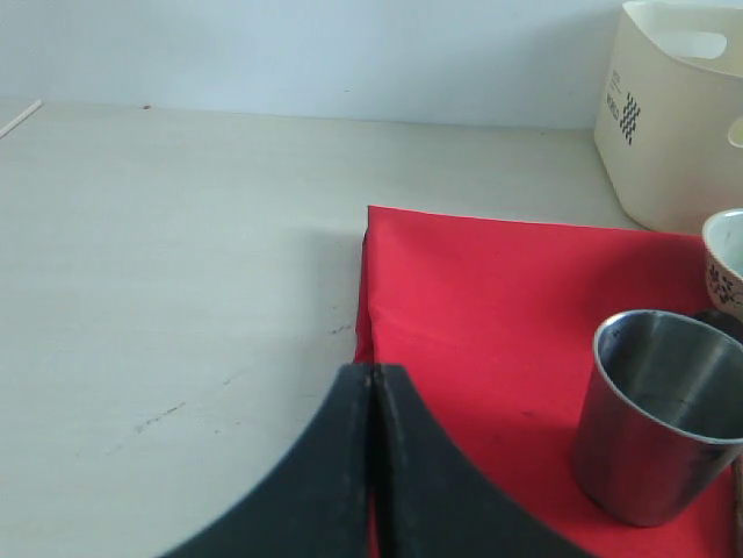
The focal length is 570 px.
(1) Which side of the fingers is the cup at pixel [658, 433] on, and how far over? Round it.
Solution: 0.11 metres to the right
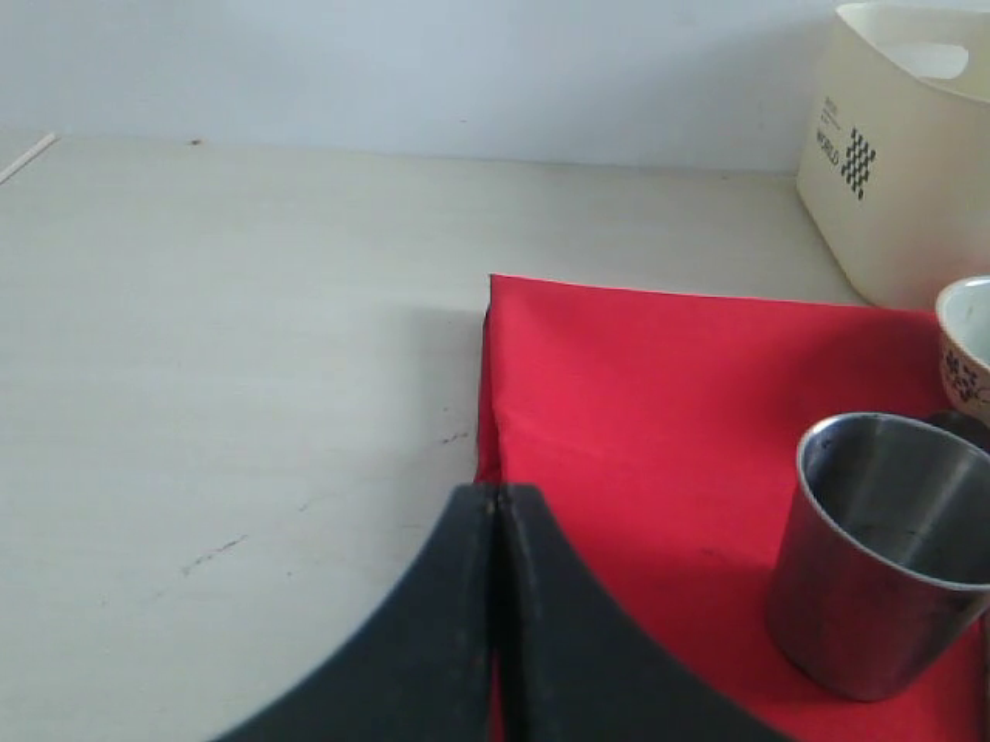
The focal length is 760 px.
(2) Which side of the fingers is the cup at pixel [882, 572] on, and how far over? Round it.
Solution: 0.12 metres to the right
